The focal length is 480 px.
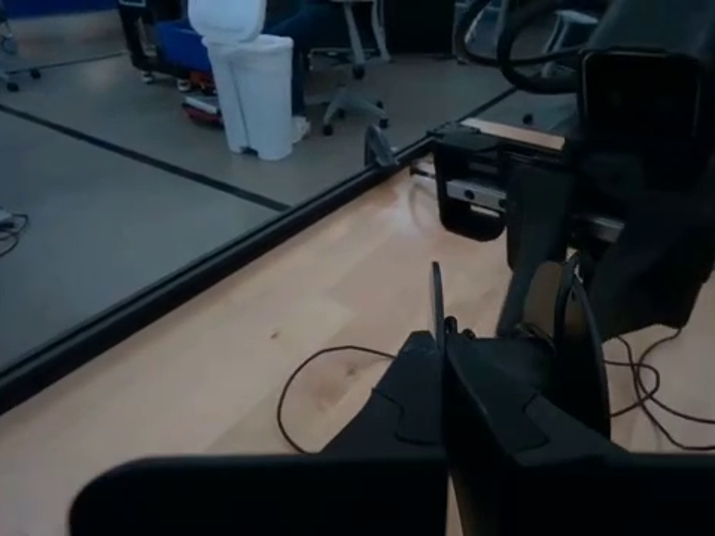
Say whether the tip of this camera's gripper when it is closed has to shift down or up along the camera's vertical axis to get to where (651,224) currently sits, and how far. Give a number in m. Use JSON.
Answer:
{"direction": "up", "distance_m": 0.036}

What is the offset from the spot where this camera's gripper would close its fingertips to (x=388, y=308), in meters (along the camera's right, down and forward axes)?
(0.006, 0.014, 0.293)

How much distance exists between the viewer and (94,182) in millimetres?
2425

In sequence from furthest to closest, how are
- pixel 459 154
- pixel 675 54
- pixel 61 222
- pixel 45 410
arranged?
pixel 61 222, pixel 45 410, pixel 459 154, pixel 675 54

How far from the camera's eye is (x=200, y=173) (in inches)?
98.92

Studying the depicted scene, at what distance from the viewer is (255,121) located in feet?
8.551

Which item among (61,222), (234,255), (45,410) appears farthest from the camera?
(61,222)

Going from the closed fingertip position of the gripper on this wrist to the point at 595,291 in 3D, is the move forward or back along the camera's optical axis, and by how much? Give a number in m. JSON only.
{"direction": "forward", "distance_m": 0.052}

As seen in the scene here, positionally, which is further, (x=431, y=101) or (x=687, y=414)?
(x=431, y=101)

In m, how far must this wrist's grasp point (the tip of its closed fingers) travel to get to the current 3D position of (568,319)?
0.043

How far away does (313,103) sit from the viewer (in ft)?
10.529

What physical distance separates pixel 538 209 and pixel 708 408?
9.16 inches

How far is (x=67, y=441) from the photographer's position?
30.5cm

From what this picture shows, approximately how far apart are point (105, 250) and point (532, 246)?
2007mm

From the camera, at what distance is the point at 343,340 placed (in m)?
0.371

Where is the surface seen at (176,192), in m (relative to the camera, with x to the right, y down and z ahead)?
(-0.835, -0.351, 2.331)

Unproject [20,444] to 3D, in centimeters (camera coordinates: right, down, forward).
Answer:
(-20.0, 10.6, 30.4)

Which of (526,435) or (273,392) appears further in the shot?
(273,392)

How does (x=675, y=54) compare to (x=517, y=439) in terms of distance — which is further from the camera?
(x=675, y=54)

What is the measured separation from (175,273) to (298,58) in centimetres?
260.1

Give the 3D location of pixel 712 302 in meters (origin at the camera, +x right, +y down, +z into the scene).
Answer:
(0.315, 0.031, 0.397)

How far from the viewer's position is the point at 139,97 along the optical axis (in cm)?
357.8

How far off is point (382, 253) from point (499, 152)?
25.2 cm

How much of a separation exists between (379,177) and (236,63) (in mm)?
2127

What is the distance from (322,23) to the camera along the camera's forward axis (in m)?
2.800

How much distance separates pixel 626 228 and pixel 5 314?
6.163 feet

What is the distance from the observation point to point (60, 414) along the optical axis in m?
0.321
